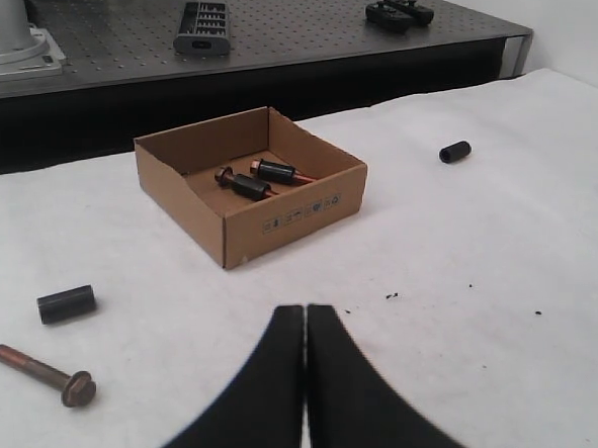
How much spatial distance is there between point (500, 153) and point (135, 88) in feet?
1.363

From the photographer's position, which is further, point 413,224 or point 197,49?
point 197,49

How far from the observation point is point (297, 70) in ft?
2.066

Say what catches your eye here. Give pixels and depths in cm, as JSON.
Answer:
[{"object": "cardboard box", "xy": [289, 212], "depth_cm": 39.8}]

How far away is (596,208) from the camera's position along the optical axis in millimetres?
491

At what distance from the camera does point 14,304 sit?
1.105 ft

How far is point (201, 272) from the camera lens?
37.6cm

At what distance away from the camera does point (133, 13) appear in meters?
0.732

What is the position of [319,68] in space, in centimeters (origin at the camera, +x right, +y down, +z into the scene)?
(2.6, -20.3, 64.4)

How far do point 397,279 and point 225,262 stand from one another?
0.433 feet

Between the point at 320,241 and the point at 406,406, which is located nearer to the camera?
the point at 406,406

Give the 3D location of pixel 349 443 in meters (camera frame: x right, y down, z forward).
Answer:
(0.007, 0.028, 0.066)

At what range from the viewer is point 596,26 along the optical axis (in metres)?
0.744

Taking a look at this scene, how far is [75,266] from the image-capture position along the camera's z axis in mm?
371

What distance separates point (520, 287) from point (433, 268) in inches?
2.59

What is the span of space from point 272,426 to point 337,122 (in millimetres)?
565

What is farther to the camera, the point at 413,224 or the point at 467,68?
the point at 467,68

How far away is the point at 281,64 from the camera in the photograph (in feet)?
2.013
